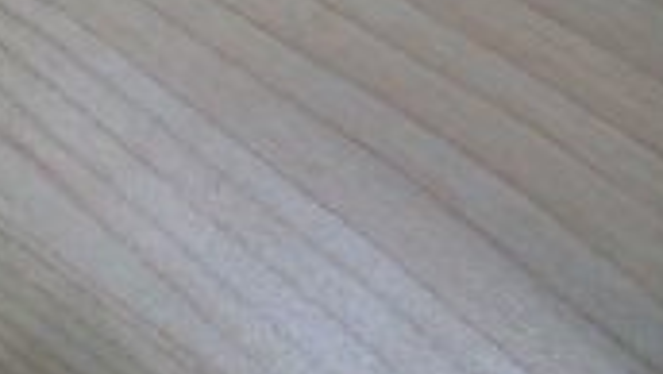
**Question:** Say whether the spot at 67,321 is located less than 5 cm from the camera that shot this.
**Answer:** No.

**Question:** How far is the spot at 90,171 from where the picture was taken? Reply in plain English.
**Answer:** From where the picture was taken, the spot at 90,171 is about 11 cm away.

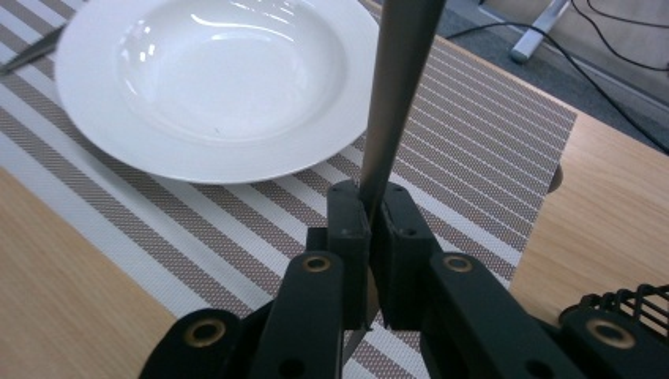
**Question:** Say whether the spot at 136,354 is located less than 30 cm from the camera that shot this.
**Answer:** Yes.

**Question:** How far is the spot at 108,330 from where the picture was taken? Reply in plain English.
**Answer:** From where the picture was taken, the spot at 108,330 is about 17 cm away.

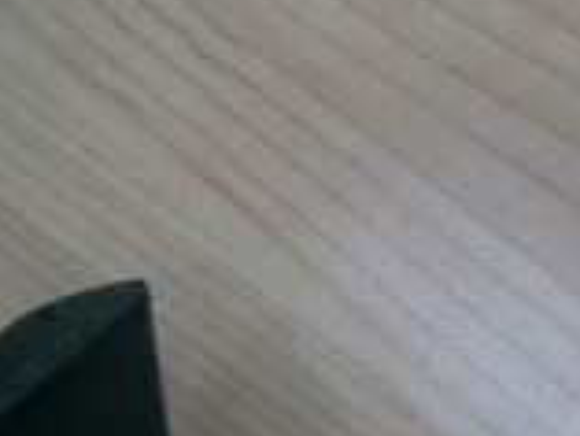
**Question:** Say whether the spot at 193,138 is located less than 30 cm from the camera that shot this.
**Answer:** Yes.

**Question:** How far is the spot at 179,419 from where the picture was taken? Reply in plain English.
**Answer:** From where the picture was taken, the spot at 179,419 is about 11 cm away.

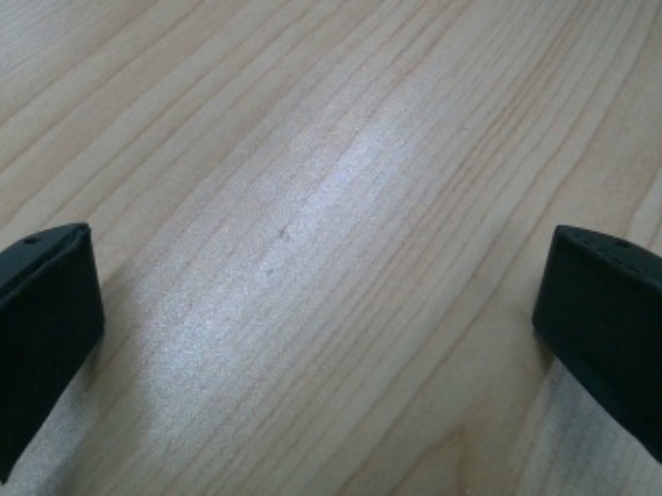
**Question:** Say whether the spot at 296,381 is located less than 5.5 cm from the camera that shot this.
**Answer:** No.

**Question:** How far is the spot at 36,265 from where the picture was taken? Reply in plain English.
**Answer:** From where the picture was taken, the spot at 36,265 is about 6 cm away.

